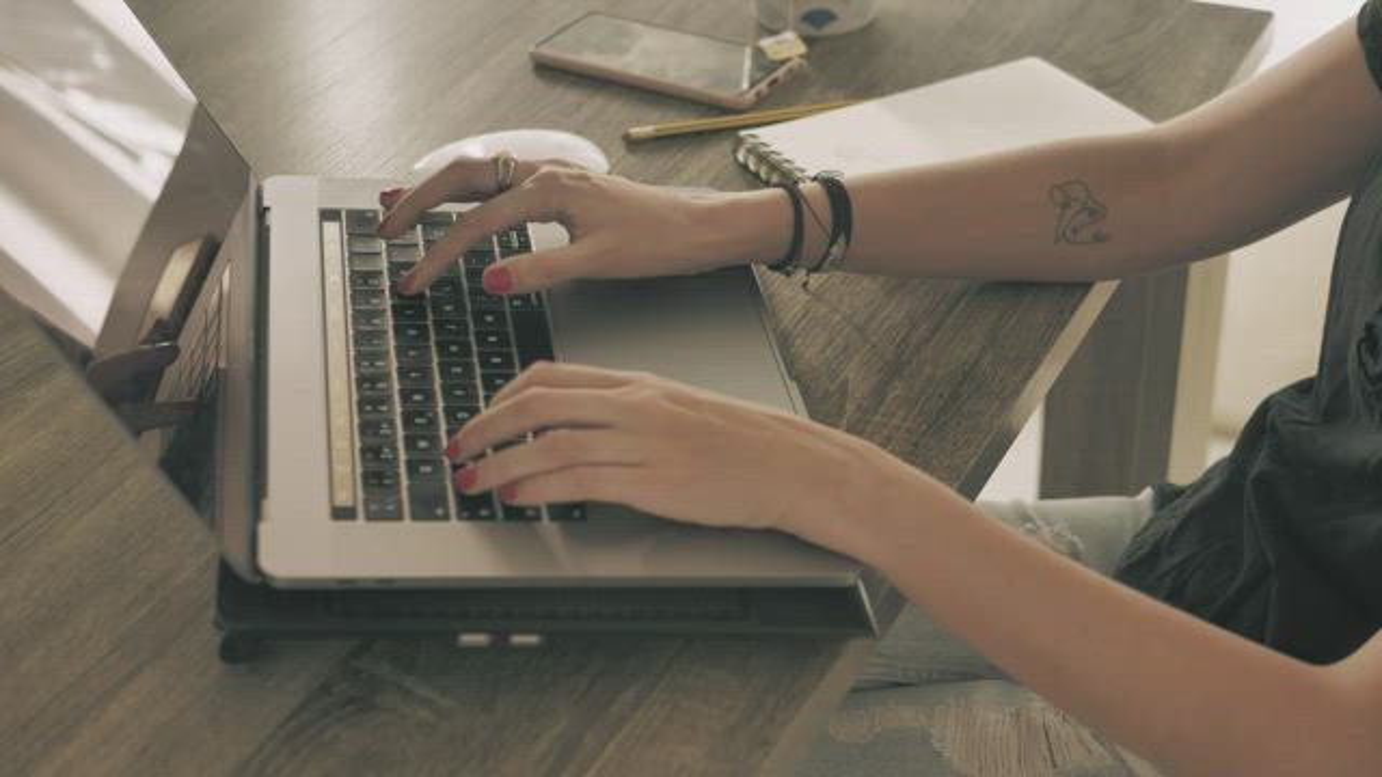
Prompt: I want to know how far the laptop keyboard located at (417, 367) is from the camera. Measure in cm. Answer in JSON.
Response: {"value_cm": 118.5}

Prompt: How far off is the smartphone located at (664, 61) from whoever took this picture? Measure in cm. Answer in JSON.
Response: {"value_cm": 149.7}

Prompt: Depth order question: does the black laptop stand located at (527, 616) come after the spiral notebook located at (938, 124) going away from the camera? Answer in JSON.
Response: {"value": false}

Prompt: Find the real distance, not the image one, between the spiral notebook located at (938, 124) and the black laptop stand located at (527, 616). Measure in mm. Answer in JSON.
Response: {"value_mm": 477}

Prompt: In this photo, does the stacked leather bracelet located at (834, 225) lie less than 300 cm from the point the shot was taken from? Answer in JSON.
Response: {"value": true}

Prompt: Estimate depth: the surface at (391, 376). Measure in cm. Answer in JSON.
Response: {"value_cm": 117.9}

